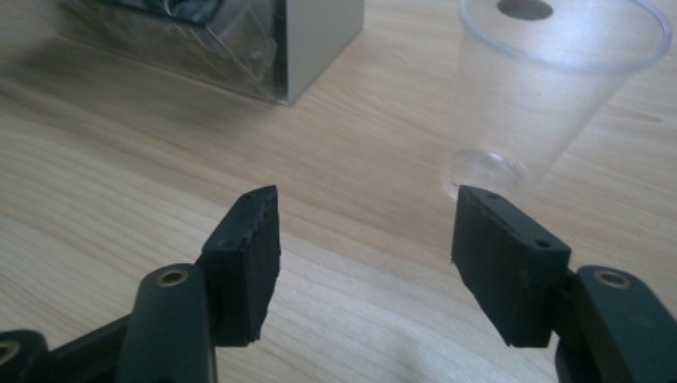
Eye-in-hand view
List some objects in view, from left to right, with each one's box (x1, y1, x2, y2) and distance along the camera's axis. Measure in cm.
gray box: [59, 0, 364, 105], 21.4 cm
clear plastic cup: [442, 0, 672, 203], 11.8 cm

